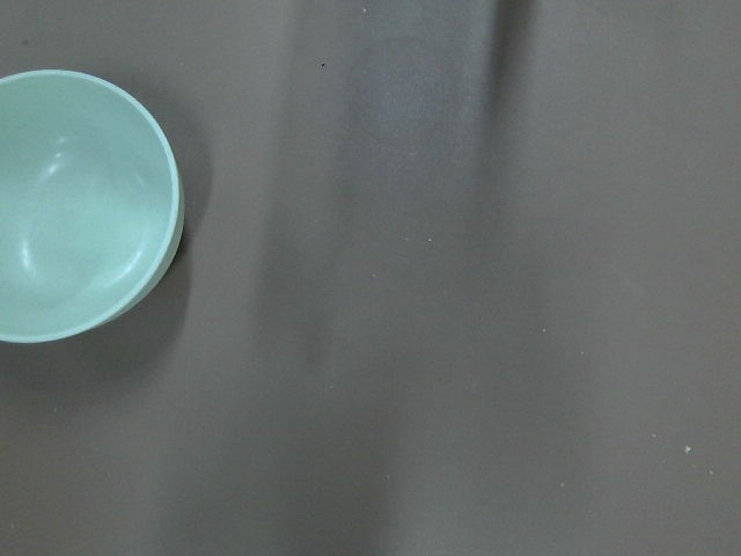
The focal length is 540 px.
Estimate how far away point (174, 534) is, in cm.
29.0
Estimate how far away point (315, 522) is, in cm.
29.1
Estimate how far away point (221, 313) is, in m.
0.306
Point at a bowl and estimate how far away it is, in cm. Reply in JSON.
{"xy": [90, 191], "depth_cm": 31.1}
